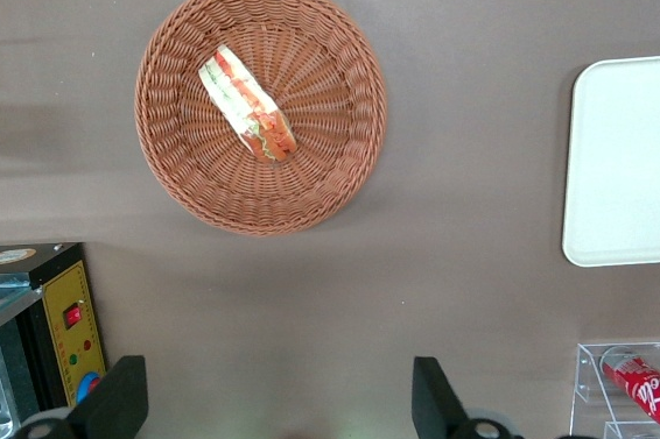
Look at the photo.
What would it take, sideways and vertically, for the arm to point at the sandwich?
A. 5.7 cm to the right, 11.9 cm down
B. 5.7 cm to the right, 11.9 cm up
C. 5.7 cm to the left, 11.9 cm up
D. 5.7 cm to the left, 11.9 cm down
C

What would it take, sideways and vertically, for the arm to point at the basket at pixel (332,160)?
A. 3.5 cm to the left, 5.8 cm down
B. 3.5 cm to the right, 5.8 cm down
C. 3.5 cm to the right, 5.8 cm up
D. 3.5 cm to the left, 5.8 cm up
C

What's the approach-axis offset to the basket from the fingertips?
A. 176.9 cm
B. 360.0 cm
C. 42.7 cm
D. 86.9 cm
C

Would a 17 cm advance of the TCP along its approach vector fall short of the sandwich?
A. No
B. Yes
B

